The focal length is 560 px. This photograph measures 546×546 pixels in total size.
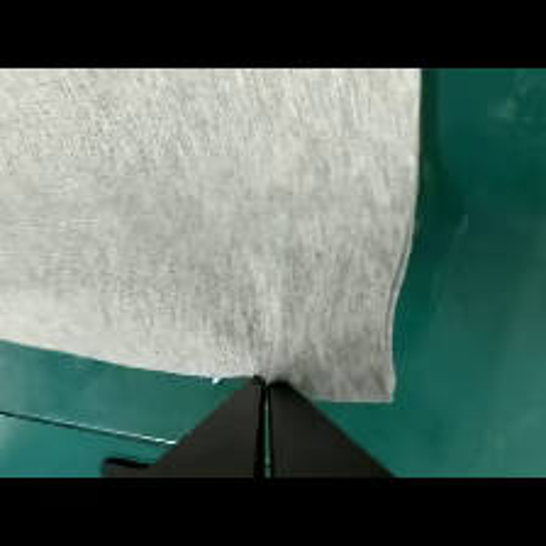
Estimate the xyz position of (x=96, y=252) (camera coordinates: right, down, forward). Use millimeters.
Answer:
(-54, -20, 214)

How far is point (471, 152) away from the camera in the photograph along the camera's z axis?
0.551 ft

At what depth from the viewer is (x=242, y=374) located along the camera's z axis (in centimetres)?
22.5

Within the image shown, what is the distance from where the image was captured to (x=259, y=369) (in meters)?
0.220

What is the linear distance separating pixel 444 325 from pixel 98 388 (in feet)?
0.529

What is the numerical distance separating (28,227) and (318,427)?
0.145 m

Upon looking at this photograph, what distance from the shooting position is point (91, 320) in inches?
9.00

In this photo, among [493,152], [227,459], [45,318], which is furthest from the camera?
[45,318]

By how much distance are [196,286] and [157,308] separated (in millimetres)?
20

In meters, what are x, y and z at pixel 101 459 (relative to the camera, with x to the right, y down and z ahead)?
(-0.073, 0.084, 0.300)

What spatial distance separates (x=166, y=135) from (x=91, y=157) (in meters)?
0.031

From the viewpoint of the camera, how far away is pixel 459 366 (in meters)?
0.210

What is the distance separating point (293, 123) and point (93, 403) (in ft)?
0.564

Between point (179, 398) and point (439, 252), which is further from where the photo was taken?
point (179, 398)

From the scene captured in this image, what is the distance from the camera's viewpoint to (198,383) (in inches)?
9.81

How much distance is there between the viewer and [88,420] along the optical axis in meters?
0.286

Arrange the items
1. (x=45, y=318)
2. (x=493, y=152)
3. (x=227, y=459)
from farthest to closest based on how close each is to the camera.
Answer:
(x=45, y=318)
(x=493, y=152)
(x=227, y=459)

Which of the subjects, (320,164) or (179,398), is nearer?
(320,164)

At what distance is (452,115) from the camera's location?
0.164 m

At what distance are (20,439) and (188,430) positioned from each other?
107 millimetres

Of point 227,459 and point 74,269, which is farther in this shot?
point 74,269

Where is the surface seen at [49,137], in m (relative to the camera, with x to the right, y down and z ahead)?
(-0.066, -0.059, 0.199)

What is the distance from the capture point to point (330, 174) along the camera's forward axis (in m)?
0.181
